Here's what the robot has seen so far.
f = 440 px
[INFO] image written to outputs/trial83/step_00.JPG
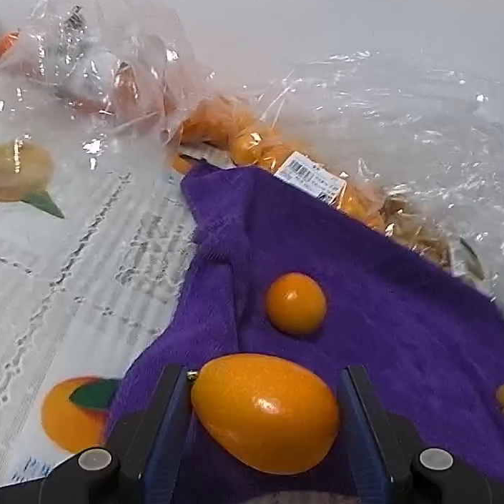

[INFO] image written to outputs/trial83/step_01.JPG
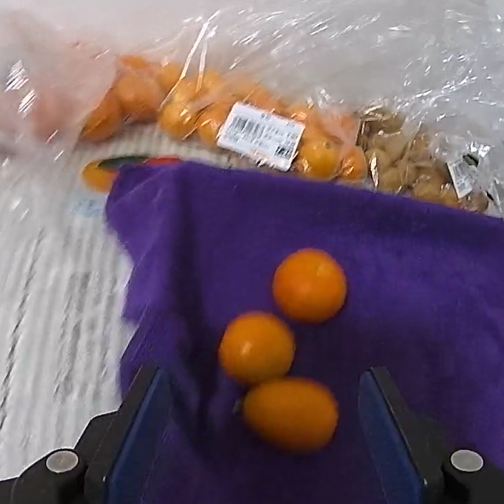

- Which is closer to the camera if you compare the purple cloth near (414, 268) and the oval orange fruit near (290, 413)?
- That's the oval orange fruit.
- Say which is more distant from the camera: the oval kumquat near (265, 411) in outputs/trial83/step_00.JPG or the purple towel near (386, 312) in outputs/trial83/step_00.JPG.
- the purple towel
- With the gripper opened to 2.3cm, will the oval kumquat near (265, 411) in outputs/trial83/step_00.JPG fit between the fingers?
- no
